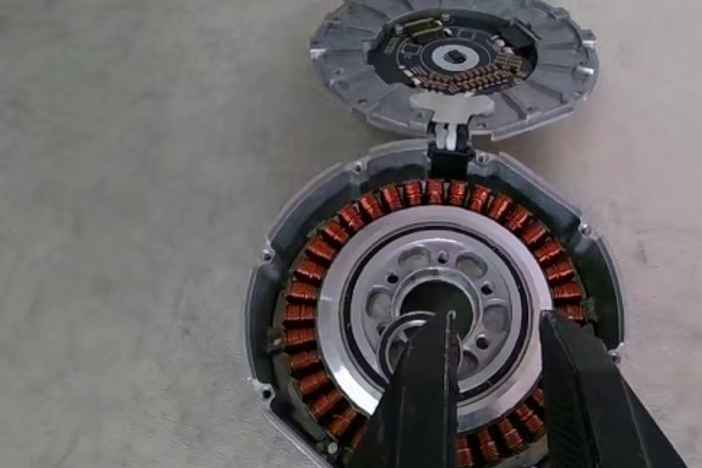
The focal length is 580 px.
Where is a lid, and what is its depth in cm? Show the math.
Position in the image: (439, 57)
Edges: (318, 71), (594, 43)
Apparent size = √((594 − 318)² + (71 − 43)²) = 277 px
Real size ≈ 8.9 cm
Distance = focal length × real size ÷ apparent size = 580 × 8.9 ÷ 277 = 18.6 cm
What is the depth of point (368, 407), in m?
0.131
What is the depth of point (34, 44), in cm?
19.6
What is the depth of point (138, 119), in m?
0.186
